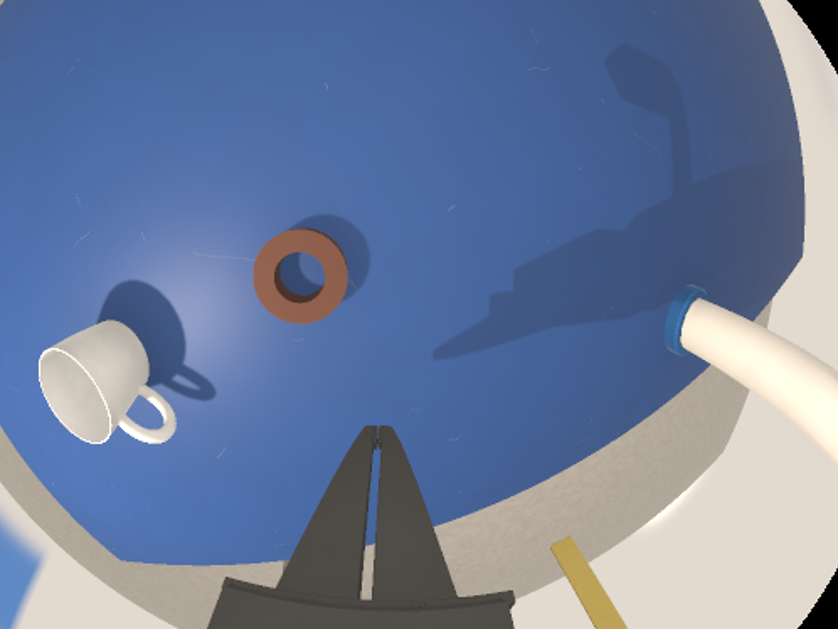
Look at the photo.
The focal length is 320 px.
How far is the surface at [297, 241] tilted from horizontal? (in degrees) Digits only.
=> 0
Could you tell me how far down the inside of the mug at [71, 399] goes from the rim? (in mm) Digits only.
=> 65
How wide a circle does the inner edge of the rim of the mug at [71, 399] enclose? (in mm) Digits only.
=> 76
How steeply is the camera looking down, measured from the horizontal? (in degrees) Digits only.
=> 67
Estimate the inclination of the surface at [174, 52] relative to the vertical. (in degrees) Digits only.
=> 90
